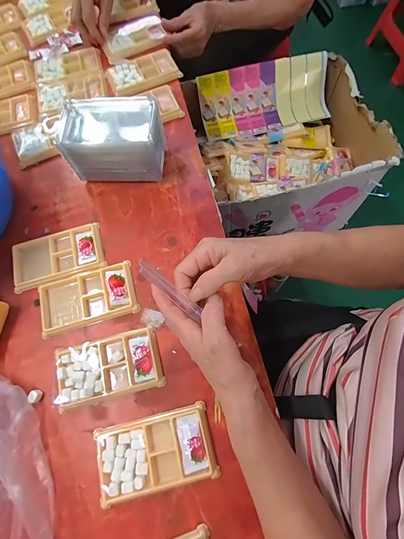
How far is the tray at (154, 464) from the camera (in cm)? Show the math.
Edge pixels: (98, 470), (211, 439)
Actual span ≈ 13.9 cm
Span in pixels = √((211 − 98)² + (470 − 439)²) = 117 px
Focal length ≈ 280 px
Depth = focal length × actual span ÷ span in pixels = 280 × 13.9 ÷ 117 = 33.3 cm
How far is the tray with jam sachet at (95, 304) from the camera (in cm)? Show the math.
Edge pixels: (40, 312), (134, 285)
Actual span ≈ 14.0 cm
Span in pixels = √((134 − 40)² + (312 − 285)²) = 98 px
Depth = focal length × actual span ÷ span in pixels = 280 × 14.0 ÷ 98 = 40.0 cm
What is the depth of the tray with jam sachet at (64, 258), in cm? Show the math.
Edge pixels: (12, 270), (102, 244)
Actual span ≈ 14.2 cm
Span in pixels = √((102 − 12)² + (270 − 244)²) = 94 px
Depth = focal length × actual span ÷ span in pixels = 280 × 14.2 ÷ 94 = 42.3 cm
